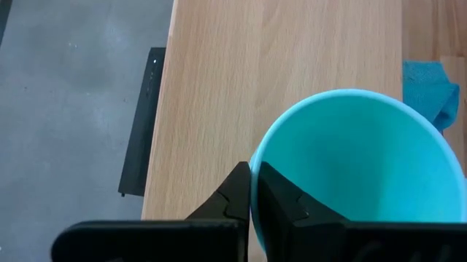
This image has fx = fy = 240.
Relative to my gripper, is the blue-teal cloth at (430, 93) on the left or the right? Reply in plain English.
Answer:
Right, no doubt.
Which way must you shift to be aligned with the small teal mug at (351, 144): left or right? Reply in plain English.
Answer:
The answer is right.
